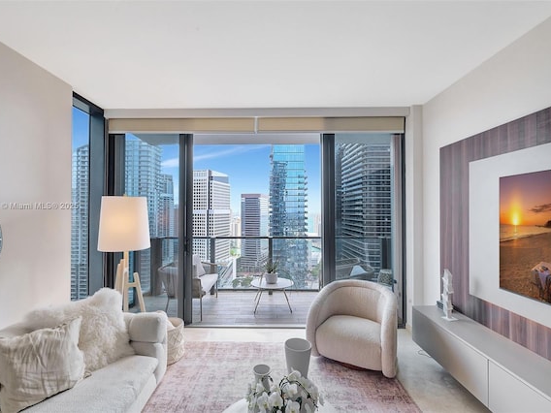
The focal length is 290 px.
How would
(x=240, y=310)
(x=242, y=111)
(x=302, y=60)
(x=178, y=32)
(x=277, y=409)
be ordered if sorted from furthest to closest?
1. (x=240, y=310)
2. (x=242, y=111)
3. (x=302, y=60)
4. (x=178, y=32)
5. (x=277, y=409)

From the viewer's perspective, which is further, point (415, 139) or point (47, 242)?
point (415, 139)

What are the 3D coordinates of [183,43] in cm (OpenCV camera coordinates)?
(-64, -113, 196)

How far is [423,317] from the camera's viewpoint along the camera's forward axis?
8.43 feet

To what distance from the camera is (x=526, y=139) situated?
1986 millimetres

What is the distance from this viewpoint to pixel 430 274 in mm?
3170

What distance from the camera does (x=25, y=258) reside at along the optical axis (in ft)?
6.97

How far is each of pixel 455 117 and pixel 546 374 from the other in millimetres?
2080

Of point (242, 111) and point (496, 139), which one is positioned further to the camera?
point (242, 111)

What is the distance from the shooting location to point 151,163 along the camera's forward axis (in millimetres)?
3472

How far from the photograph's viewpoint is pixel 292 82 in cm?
261

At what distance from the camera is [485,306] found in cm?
235

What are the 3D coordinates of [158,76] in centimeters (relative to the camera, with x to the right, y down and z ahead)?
(-102, -113, 244)

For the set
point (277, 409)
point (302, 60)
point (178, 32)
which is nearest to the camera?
point (277, 409)

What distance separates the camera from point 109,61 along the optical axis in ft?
7.17

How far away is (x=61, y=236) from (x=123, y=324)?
3.65 ft

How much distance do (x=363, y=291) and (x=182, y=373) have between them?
1810 mm

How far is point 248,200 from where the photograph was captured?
4374 millimetres

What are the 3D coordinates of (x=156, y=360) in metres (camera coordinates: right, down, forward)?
(-0.87, 1.11, 2.04)

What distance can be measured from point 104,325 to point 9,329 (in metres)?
0.51

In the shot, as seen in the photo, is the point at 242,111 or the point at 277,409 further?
the point at 242,111

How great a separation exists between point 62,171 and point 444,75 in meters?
3.53

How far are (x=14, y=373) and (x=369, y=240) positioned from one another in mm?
3320
